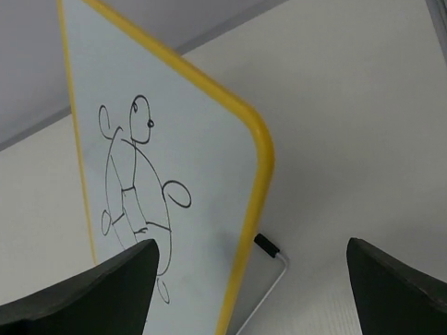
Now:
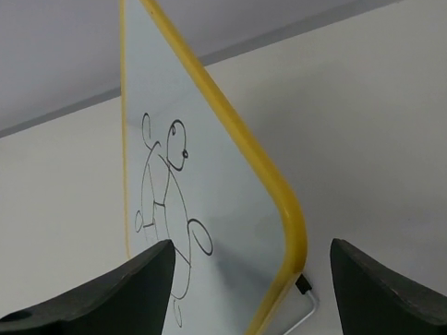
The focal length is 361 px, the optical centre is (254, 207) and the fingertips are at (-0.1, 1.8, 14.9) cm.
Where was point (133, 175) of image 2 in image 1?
[94, 177]
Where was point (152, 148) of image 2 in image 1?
[113, 136]
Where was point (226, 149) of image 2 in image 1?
[197, 99]
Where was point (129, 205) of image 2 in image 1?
[94, 209]
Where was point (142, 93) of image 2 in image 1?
[95, 86]
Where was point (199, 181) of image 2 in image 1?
[173, 141]
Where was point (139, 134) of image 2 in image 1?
[97, 129]
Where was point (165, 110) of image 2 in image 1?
[123, 92]
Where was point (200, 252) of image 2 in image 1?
[179, 209]
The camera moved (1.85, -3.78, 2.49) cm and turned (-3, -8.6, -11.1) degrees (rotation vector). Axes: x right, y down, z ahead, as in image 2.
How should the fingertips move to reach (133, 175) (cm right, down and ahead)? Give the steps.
Same point in image 1: (94, 177)
Lens distortion: small
With the camera's turn undone = (94, 177) rotated by (3, 8.6, 11.1) degrees = (164, 136)
Shift in y = 136 - 175 = -39 px
Pixels from centre = 136 - 207 = -71 px
Depth = (focal length * move down - pixels from centre * move ahead) / shift = (361 * (-3.78) - (-71) * 2.49) / (-39) = (-1364.58 - (-176.79)) / (-39) = -1187.79 / (-39) = 30.5 cm
Right of the camera = (x - centre x) * depth / focal length = (133 - 254) * 30.5 / 361 = -10.2 cm
Down from the camera = (y - centre y) * depth / focal length = (175 - 207) * 30.5 / 361 = -2.7 cm
From the fingertips = (right, down, depth) - fingertips = (-10.2, -2.7, 30.5) - (-0.1, 1.8, 14.9) = (-10.1, -4.5, 15.6) cm
Between the fingers? no
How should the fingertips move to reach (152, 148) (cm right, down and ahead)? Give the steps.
Same point in image 1: (113, 136)
Lens distortion: small
With the camera's turn undone = (113, 136) rotated by (3, 8.6, 11.1) degrees = (188, 100)
Shift in y = 100 - 148 = -48 px
Pixels from centre = 100 - 207 = -107 px
Depth = (focal length * move down - pixels from centre * move ahead) / shift = (361 * (-3.78) - (-107) * 2.49) / (-48) = (-1364.58 - (-266.43)) / (-48) = -1098.15 / (-48) = 22.9 cm
Right of the camera = (x - centre x) * depth / focal length = (152 - 254) * 22.9 / 361 = -6.5 cm
Down from the camera = (y - centre y) * depth / focal length = (148 - 207) * 22.9 / 361 = -3.7 cm
From the fingertips = (right, down, depth) - fingertips = (-6.5, -3.7, 22.9) - (-0.1, 1.8, 14.9) = (-6.4, -5.5, 8.0) cm
Between the fingers? no
